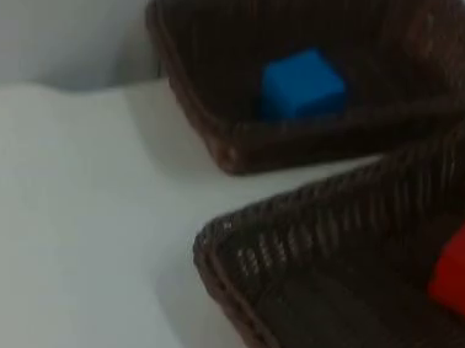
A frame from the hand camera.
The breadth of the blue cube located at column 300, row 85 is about 6.3 cm.
